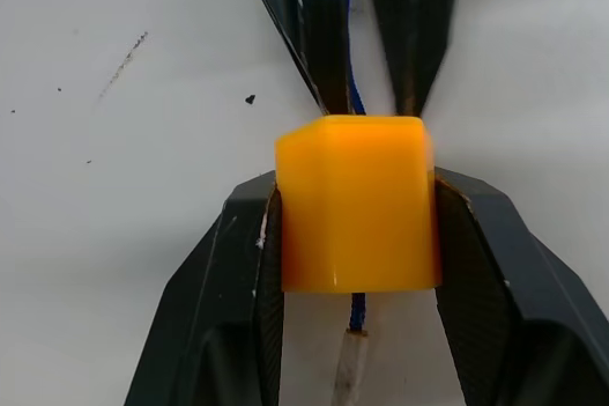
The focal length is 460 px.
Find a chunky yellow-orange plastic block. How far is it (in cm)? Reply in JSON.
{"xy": [353, 171], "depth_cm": 7.7}
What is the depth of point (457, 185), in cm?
8.0
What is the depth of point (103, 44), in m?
0.11
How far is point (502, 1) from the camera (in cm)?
11.2
